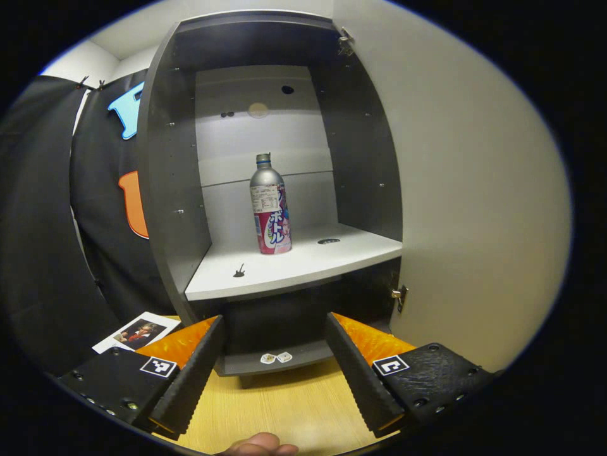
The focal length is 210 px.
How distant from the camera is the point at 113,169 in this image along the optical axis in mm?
471

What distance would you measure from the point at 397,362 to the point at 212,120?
1.915 feet

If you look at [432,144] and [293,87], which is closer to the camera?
[432,144]

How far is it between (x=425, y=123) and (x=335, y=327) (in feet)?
0.907

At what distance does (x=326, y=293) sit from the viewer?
1.657ft

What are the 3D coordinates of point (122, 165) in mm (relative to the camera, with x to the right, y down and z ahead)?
(-658, -272, 486)

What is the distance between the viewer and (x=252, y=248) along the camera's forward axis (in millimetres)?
394

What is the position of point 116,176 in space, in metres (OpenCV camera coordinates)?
(-0.678, -0.225, 0.481)

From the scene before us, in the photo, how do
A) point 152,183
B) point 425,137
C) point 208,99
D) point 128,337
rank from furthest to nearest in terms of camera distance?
point 208,99 > point 128,337 > point 425,137 > point 152,183

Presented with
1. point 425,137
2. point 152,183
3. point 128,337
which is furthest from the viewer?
point 128,337

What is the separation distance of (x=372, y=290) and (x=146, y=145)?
1.588 feet

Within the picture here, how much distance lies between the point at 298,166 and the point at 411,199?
1.018ft

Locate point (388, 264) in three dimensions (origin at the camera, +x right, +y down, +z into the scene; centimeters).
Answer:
(15.8, 7.4, 34.4)

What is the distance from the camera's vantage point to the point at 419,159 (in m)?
0.229

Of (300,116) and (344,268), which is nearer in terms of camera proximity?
(344,268)

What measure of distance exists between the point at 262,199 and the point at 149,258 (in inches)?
21.52

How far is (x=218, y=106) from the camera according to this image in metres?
0.408

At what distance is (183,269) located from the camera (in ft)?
0.751

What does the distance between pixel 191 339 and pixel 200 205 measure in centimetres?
38.1

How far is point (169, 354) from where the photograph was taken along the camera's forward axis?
0.071 metres

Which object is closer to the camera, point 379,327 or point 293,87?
point 379,327

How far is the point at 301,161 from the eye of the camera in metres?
0.492

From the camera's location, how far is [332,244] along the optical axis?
0.347 meters
